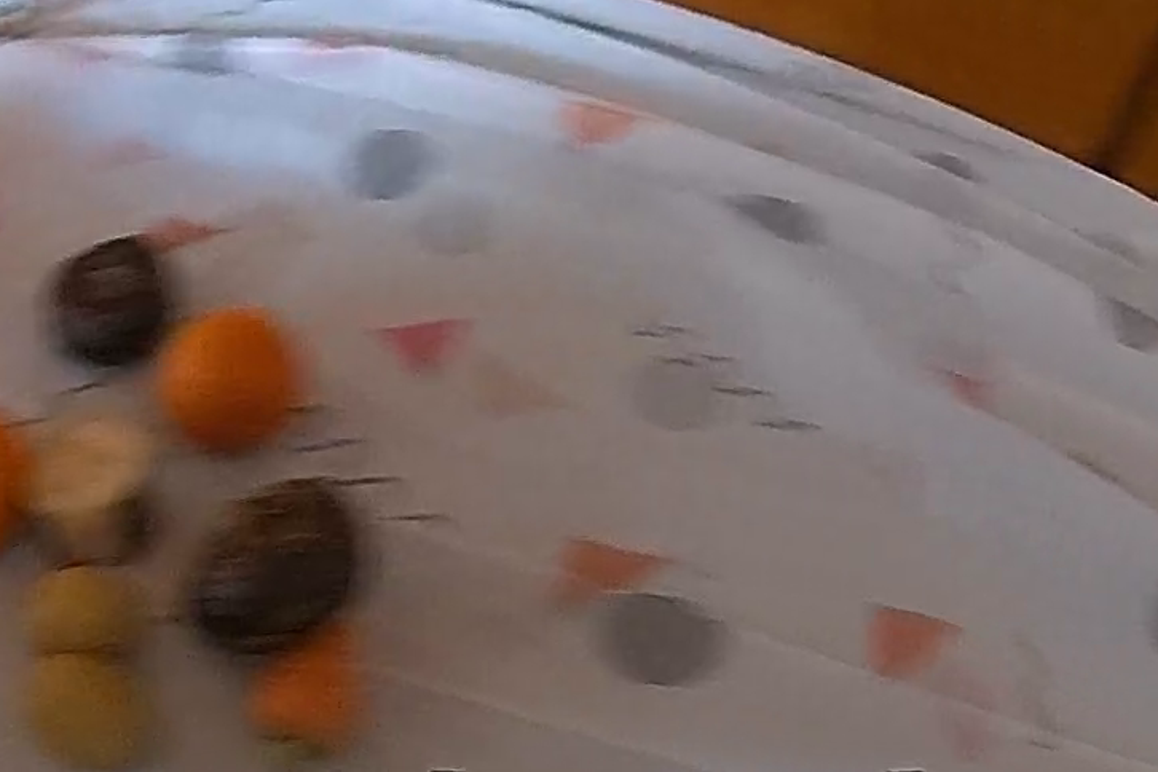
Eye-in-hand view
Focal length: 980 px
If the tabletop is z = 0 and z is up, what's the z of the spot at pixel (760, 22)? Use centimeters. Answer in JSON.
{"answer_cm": 3.6}
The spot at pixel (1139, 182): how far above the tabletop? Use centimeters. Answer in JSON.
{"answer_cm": 3.5}
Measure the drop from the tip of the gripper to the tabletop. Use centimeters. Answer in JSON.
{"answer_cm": 8.6}
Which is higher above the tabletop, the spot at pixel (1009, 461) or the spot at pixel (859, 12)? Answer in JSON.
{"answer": "spot at pixel (859, 12)"}
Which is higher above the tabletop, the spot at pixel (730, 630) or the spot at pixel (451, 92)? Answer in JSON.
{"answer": "spot at pixel (451, 92)"}
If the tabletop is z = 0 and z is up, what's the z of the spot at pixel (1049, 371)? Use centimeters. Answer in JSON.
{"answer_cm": 1.6}
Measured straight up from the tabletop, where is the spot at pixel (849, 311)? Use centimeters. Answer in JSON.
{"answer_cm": 2.3}
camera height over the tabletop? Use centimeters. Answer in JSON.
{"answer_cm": 20.9}
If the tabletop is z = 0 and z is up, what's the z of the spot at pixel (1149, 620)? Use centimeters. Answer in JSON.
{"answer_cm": 1.9}
